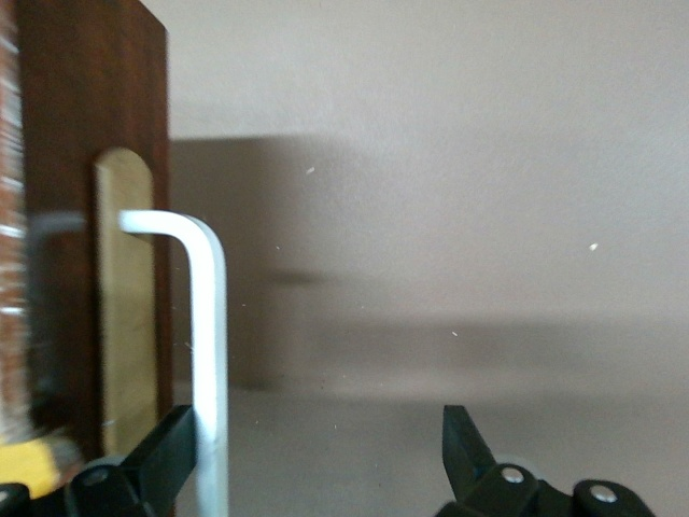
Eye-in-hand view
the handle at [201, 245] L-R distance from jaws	left 4.0 centimetres
